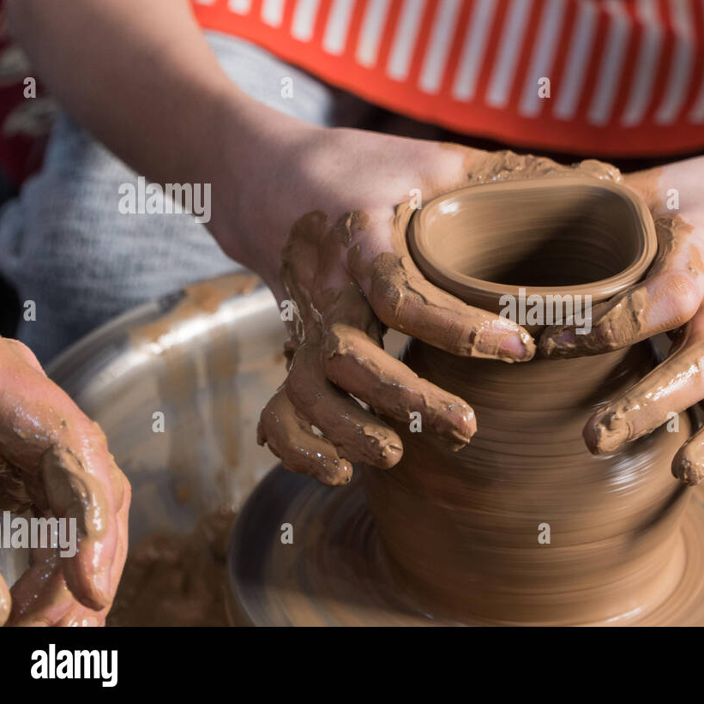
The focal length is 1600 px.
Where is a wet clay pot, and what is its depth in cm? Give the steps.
Location: (534, 421)
Endpoints: (531, 622), (534, 181)
Span in pixels = sqrt((534 - 531)^2 + (622 - 181)^2) = 441 px
True span ≈ 16.0 cm
Distance from the camera = focal length * true span / span in pixels = 1600 * 16.0 / 441 = 58.0 cm
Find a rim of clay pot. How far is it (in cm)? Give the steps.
Location: (496, 291)
Endpoints: (411, 246), (656, 237)
Span in pixels = sqrt((656 - 411)^2 + (246 - 237)^2) = 245 px
True span ≈ 8.5 cm
Distance from the camera = focal length * true span / span in pixels = 1600 * 8.5 / 245 = 55.5 cm
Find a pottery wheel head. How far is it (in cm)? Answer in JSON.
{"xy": [376, 592], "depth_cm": 61.7}
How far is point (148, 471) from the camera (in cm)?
72.6
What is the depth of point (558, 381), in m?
0.555
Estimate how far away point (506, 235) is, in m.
0.596
